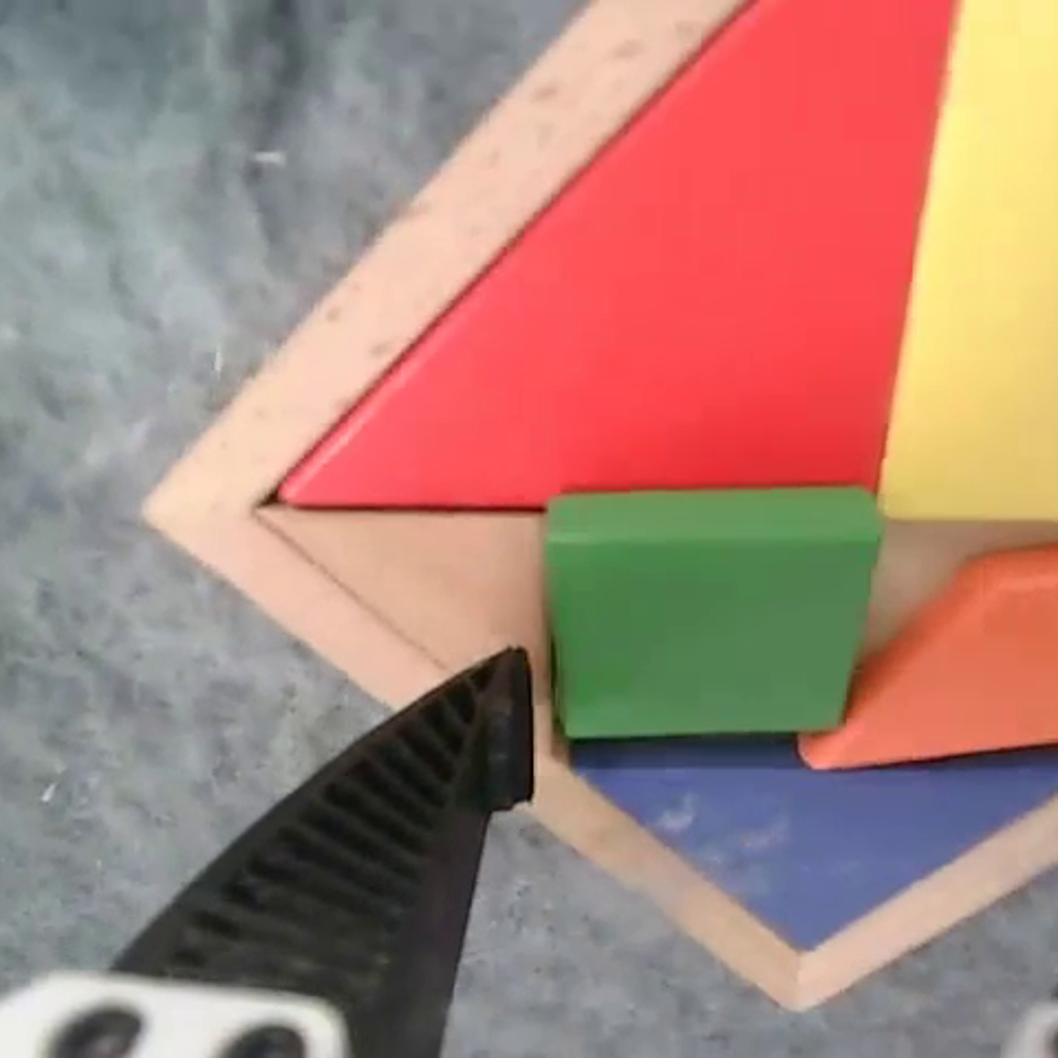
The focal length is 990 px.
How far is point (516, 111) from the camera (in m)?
0.10
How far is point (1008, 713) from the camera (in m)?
0.13
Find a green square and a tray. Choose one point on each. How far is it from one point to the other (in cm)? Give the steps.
Green square: pixel (710, 611), depth ≈ 12.1 cm
Tray: pixel (422, 245), depth ≈ 10.9 cm
Difference in the image plane ≈ 5.2 cm
Depth difference = 12.1 - 10.9 = 1.2 cm
Straight-line distance = √(difference in the image plane² + depth difference²) = √(5.2² + 1.2²) = 5.3 cm
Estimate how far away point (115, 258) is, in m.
0.11
